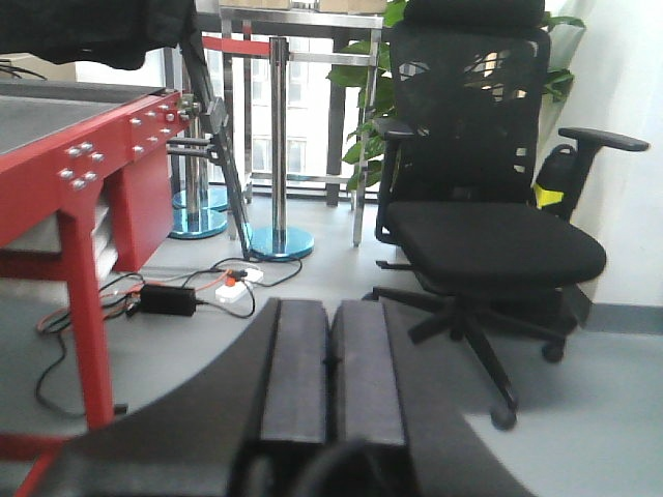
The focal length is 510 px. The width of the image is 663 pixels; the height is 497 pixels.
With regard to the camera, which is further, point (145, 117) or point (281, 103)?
point (281, 103)

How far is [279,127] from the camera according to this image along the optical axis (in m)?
1.983

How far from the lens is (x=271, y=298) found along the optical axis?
0.117m

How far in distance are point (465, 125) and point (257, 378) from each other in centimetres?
154.9

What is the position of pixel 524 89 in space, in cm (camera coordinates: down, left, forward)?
(-39.8, -60.0, 151.5)

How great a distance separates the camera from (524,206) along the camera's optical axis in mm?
1538

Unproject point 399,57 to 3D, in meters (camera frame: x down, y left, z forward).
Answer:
(-0.481, -0.224, 1.473)

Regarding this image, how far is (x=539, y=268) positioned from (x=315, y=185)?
1.848 metres

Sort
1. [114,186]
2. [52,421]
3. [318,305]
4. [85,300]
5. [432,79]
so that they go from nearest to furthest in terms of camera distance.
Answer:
[318,305]
[85,300]
[114,186]
[52,421]
[432,79]

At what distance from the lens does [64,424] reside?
125.6 cm

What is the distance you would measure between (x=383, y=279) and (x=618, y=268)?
2.628ft

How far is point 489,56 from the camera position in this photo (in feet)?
4.872

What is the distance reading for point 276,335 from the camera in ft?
0.334

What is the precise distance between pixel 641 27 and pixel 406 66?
2.311ft

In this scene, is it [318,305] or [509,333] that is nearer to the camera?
[318,305]

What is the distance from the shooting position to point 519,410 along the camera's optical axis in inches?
53.80

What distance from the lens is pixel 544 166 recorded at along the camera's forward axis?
1645mm

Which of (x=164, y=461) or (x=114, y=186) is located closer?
(x=164, y=461)

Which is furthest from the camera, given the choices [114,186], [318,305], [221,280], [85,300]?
[221,280]

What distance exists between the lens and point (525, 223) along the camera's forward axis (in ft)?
4.609

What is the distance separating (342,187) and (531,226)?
1559 millimetres

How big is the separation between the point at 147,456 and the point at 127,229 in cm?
106.7

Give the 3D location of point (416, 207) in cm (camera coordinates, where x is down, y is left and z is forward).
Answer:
(-4.8, -28.0, 149.5)
